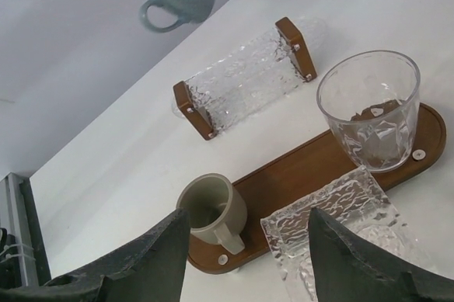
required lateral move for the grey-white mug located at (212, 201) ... Left
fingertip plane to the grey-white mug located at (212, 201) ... 5.2 inches
